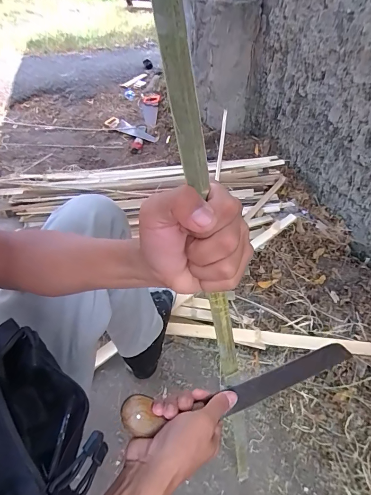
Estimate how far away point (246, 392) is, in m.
0.379
